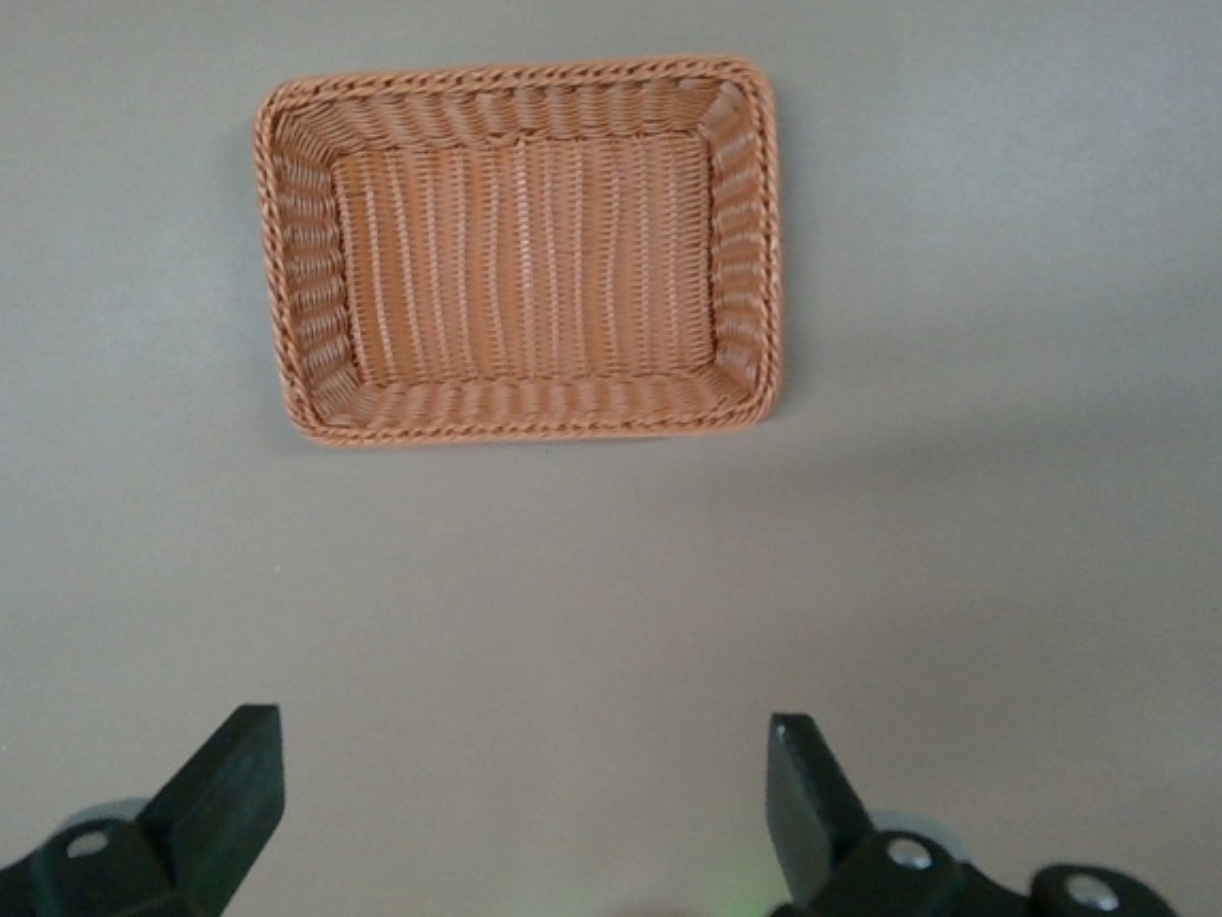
The width across the brown wicker basket works out to 25cm.
